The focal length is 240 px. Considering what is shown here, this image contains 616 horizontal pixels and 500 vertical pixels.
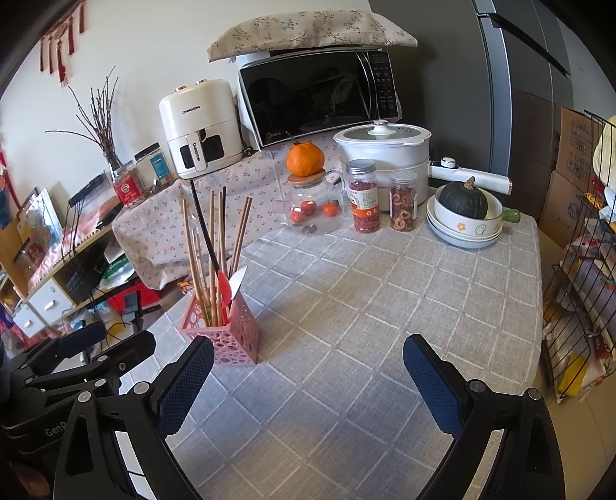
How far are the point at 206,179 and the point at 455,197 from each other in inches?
25.57

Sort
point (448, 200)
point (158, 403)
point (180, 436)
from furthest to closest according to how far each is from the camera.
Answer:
point (448, 200)
point (180, 436)
point (158, 403)

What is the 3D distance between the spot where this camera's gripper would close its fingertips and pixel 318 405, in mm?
186

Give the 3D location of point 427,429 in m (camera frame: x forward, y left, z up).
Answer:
(0.204, -0.136, -0.185)

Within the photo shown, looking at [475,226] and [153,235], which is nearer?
[475,226]

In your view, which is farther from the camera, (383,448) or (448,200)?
(448,200)

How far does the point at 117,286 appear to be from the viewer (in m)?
0.718

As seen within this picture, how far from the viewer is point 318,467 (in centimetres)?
20.1

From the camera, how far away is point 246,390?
293mm

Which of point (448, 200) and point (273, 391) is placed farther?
point (448, 200)

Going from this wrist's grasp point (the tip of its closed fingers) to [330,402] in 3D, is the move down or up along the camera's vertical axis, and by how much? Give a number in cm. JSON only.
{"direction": "down", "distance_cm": 12.7}

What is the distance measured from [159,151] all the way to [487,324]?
915 mm

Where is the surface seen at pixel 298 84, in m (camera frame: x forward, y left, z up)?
(0.494, 0.031, 0.501)

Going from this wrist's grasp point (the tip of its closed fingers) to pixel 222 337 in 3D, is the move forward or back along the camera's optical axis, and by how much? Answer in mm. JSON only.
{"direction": "forward", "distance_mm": 142}

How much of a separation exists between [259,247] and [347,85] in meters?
0.534

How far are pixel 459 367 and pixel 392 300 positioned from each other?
15.0cm

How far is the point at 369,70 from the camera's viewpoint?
0.494 meters

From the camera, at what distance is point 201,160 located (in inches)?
21.59

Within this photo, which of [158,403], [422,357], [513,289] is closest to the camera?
[158,403]

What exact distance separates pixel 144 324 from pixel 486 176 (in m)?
1.237

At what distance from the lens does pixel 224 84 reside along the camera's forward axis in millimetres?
510

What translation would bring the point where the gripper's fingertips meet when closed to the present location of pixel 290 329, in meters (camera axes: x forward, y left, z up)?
(0.228, 0.031, -0.054)

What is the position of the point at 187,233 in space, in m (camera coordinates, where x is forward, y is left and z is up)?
(0.287, 0.164, 0.050)

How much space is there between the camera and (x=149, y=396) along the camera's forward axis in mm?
64

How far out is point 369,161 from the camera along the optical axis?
41.8 cm

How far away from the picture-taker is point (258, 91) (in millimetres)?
477

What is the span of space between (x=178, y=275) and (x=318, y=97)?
2.372ft
